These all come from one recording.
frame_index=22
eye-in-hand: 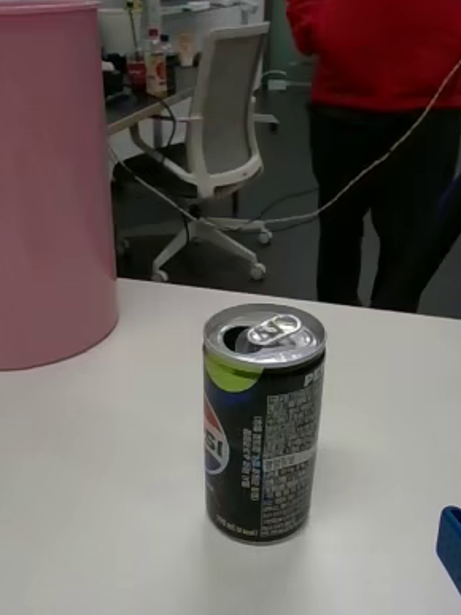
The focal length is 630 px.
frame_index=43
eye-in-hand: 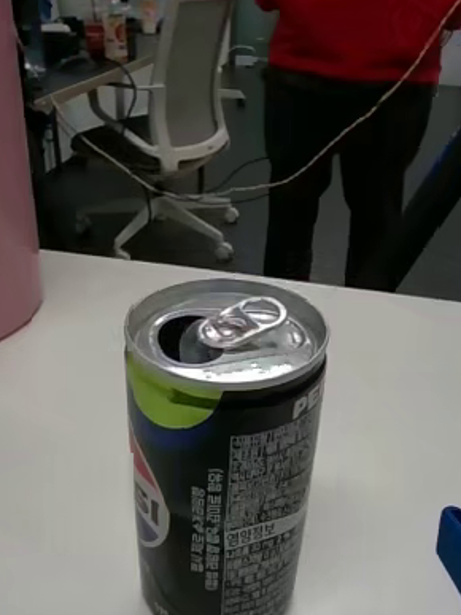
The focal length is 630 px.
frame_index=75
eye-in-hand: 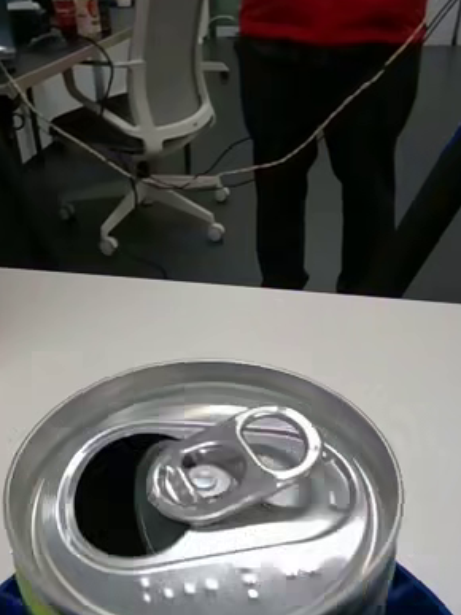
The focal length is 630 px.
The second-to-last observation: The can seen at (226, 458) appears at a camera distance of 15.0 centimetres.
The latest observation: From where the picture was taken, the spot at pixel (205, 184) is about 268.0 centimetres away.
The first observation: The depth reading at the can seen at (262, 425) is 25.9 centimetres.
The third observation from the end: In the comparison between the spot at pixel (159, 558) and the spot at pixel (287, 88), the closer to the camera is the spot at pixel (159, 558).
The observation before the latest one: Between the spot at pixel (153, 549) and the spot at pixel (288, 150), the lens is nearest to the spot at pixel (153, 549).
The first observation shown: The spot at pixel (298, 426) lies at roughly 26.6 centimetres from the camera.
